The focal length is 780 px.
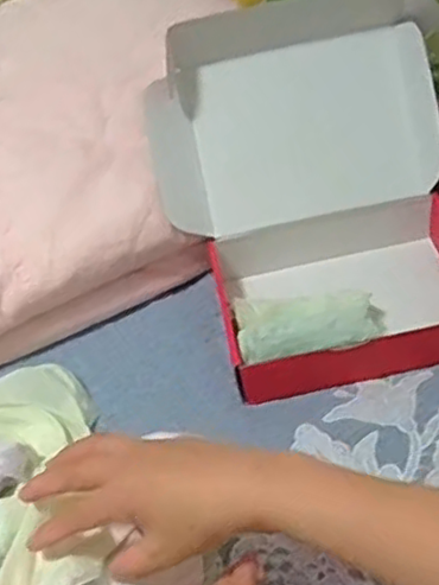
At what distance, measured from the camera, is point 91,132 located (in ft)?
2.425

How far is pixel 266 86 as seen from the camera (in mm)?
700

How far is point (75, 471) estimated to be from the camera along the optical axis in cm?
46.3

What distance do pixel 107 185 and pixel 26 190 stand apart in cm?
6.9

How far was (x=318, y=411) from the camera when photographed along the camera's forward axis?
598 millimetres

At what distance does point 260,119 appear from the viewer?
0.704m

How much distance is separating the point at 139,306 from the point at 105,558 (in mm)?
289

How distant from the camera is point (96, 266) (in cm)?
66.4

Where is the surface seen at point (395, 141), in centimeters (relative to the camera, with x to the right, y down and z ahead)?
(15.4, -13.0, 70.1)

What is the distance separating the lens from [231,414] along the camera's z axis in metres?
0.602

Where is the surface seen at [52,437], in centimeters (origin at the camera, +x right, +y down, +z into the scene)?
(-12.4, 10.8, 57.0)

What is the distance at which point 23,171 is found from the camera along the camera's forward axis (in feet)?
2.308

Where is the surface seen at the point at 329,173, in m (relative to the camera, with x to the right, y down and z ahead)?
(0.098, -0.104, 0.714)

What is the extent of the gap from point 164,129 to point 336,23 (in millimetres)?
172

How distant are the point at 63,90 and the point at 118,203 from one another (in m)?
0.178

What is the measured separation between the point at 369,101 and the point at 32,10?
39.9 centimetres

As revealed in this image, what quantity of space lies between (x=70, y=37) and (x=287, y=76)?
261mm

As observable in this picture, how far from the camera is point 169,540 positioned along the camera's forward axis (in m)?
0.407
